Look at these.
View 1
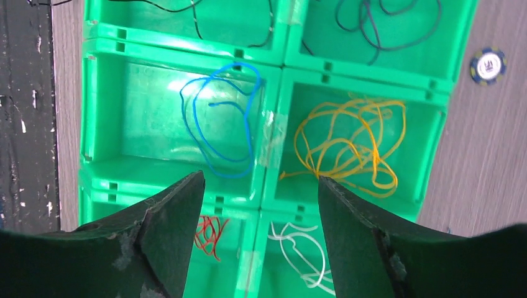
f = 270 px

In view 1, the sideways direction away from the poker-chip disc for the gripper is left.
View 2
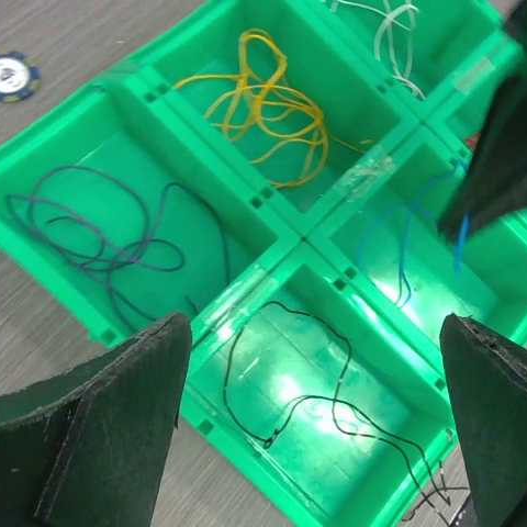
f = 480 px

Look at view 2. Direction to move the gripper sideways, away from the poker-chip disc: right.
